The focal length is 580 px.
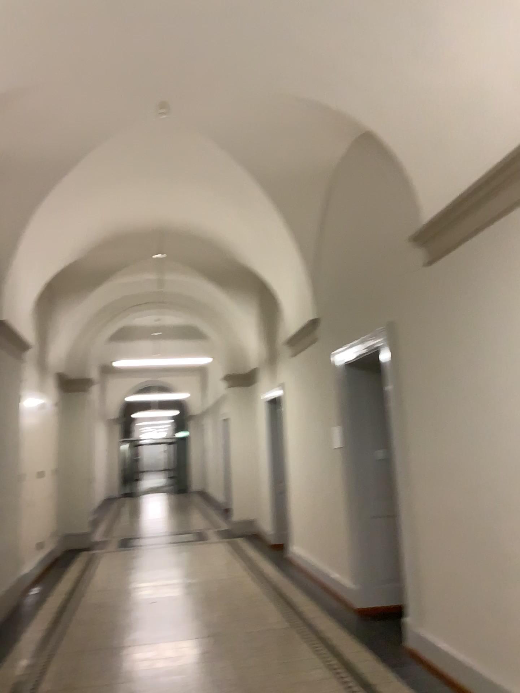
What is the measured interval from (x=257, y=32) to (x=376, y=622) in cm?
458

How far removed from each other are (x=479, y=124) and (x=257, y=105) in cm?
219

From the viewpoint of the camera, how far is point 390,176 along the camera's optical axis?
14.1 feet

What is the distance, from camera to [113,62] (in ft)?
14.8

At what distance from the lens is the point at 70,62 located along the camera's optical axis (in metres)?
4.36

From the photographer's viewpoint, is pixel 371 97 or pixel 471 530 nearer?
pixel 471 530

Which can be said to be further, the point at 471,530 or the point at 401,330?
the point at 401,330

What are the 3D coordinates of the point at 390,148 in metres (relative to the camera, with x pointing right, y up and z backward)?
(0.93, 1.35, -4.11)

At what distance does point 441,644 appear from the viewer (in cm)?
363

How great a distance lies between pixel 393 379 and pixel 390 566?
144 centimetres

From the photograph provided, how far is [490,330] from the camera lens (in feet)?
10.9

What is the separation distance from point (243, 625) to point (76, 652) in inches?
53.3

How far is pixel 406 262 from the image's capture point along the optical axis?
4191mm

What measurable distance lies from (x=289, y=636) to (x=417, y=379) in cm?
232

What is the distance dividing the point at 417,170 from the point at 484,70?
0.84 m

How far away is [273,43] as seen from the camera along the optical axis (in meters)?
4.18

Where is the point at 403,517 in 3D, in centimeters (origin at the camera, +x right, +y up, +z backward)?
(105, -129, -418)

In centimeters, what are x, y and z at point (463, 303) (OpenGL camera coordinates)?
(126, 22, -356)

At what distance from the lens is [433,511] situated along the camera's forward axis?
3.76 metres

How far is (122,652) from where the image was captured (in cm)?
445
